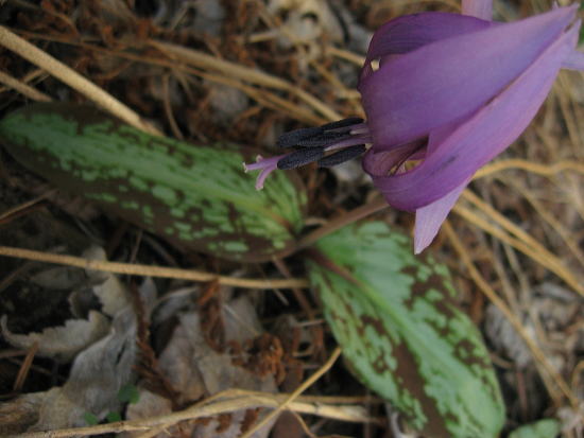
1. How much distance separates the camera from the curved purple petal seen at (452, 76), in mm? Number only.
141
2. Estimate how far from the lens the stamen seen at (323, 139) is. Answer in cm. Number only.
17.6
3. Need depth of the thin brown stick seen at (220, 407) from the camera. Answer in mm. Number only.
195
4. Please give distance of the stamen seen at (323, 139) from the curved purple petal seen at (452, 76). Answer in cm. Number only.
4.3
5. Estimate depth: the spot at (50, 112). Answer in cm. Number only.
20.4
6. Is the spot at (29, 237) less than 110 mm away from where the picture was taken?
No
